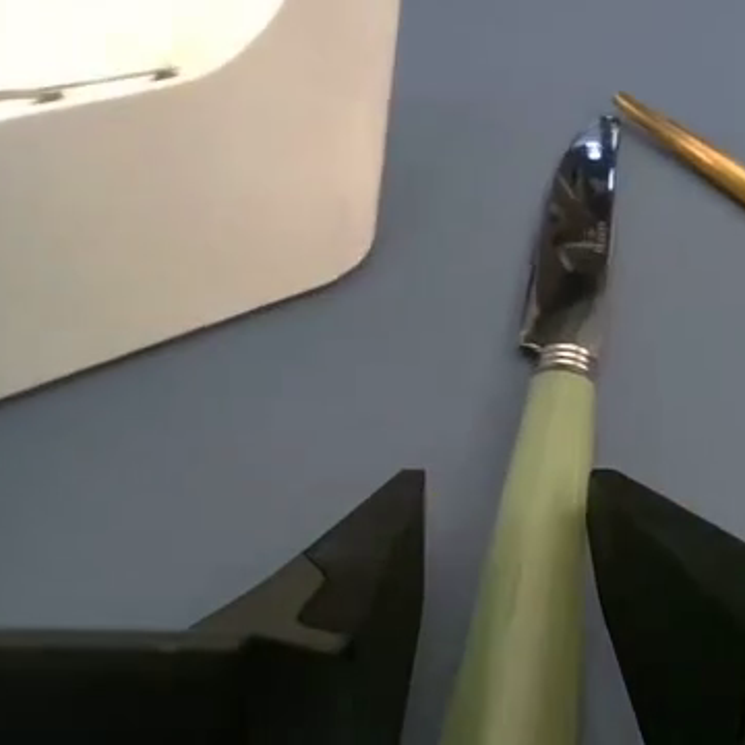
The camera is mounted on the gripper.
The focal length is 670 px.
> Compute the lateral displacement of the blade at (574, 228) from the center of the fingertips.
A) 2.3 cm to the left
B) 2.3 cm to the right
B)
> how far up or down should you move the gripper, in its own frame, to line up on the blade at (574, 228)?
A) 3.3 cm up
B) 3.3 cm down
A)
